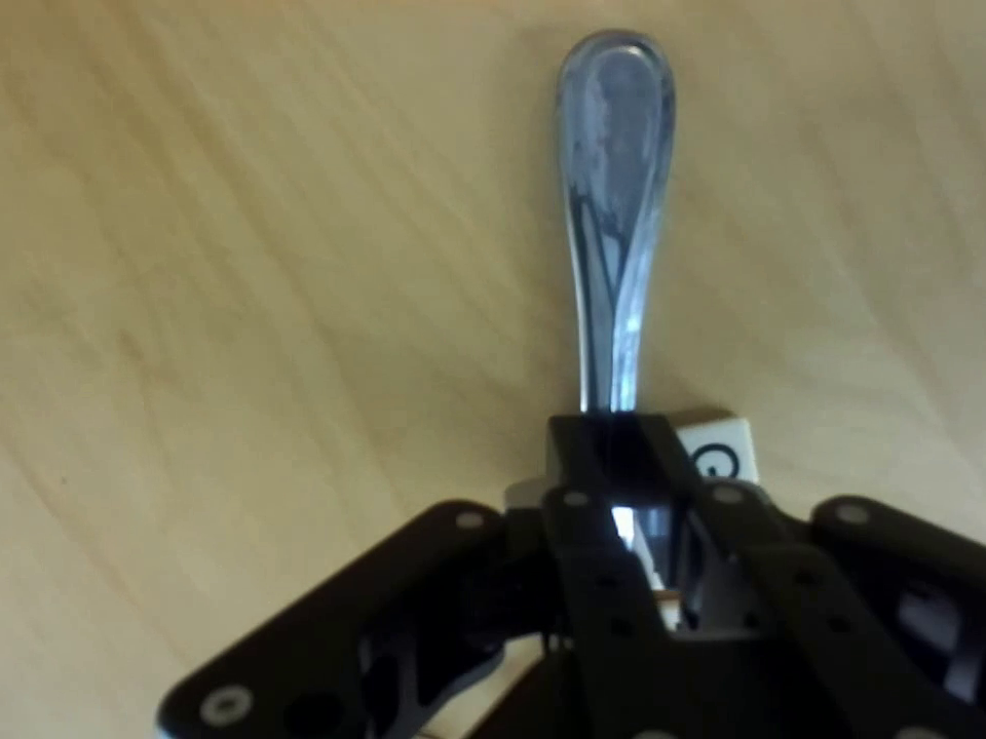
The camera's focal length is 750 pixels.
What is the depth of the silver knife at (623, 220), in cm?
15.2
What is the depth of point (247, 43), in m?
0.168
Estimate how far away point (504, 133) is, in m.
0.167
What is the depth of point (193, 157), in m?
0.172
